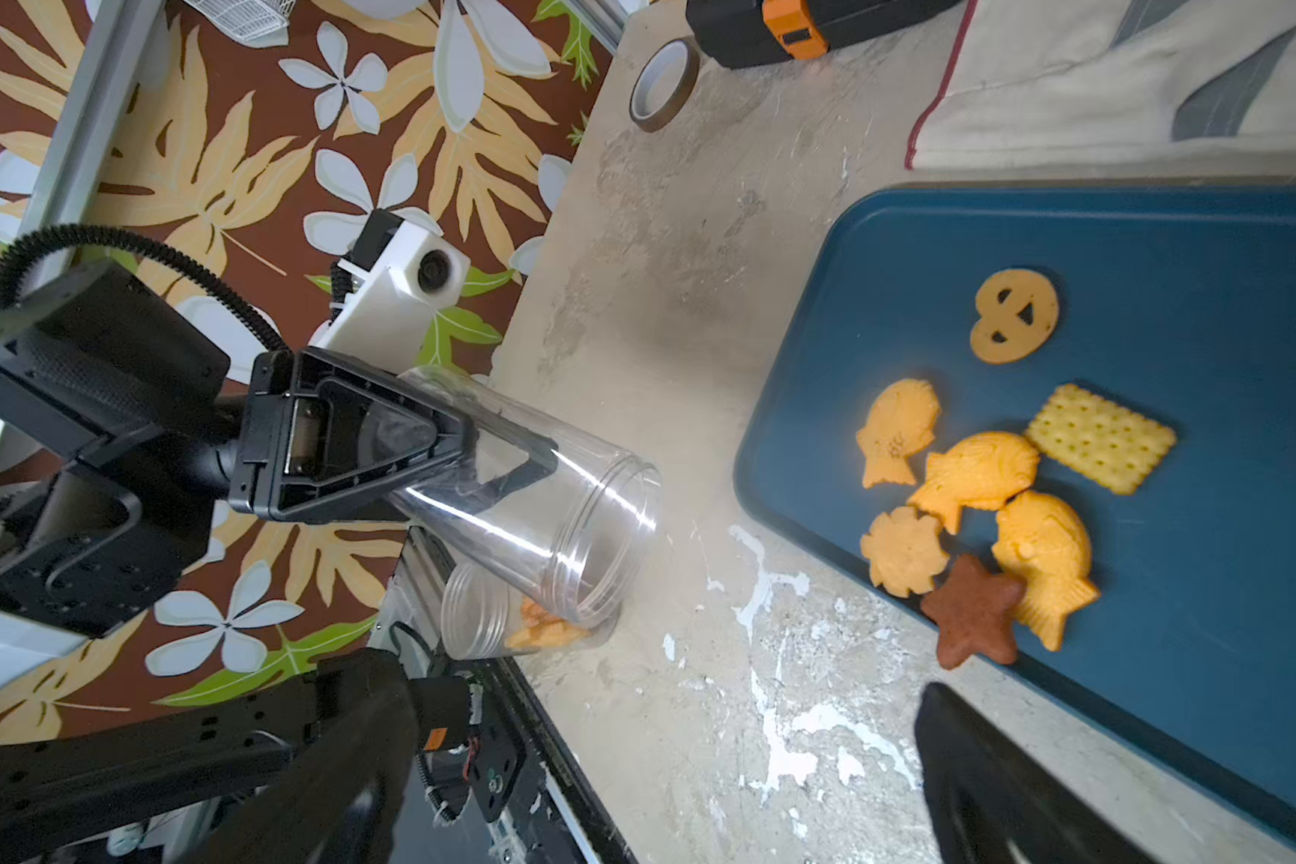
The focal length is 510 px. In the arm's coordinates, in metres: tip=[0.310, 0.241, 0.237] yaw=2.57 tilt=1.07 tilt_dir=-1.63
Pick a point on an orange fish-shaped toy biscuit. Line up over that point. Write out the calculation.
Orange fish-shaped toy biscuit: pixel (896, 443)
Going straight down, the gripper lands at: (968, 683)
Gap right in the image ≈ -0.008 m
Gap up in the image ≈ 0.115 m
Image right, in the arm's axes = (cos(yaw), sin(yaw)) = (cos(2.57), sin(2.57)) = (-0.841, 0.541)
Image up, in the arm's axes = (-sin(yaw), cos(yaw)) = (-0.541, -0.841)
Move = gap right · image right + gap up · image up = -0.008 · (-0.841, 0.541) + 0.115 · (-0.541, -0.841) = (-0.055, -0.101) m
Goal = tip + move = (0.310, 0.241) + (-0.055, -0.101) = (0.255, 0.140) m
Length of the move = √((-0.055)² + (-0.101)²) = 0.115 m
Lined up before moving (within 0.02 m)? 0.115 ≥ 0.02, so no
